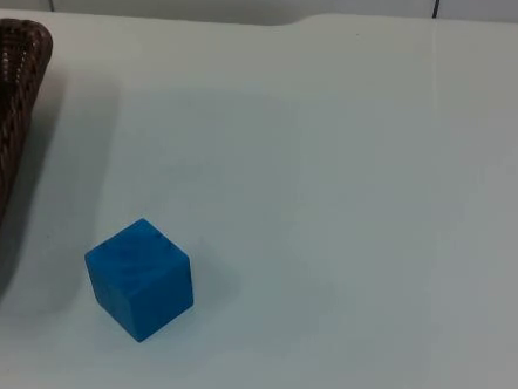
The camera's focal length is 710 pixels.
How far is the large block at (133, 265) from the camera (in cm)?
46.6
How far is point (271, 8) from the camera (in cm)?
73.3
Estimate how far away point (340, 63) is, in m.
0.663
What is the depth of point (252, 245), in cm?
52.1
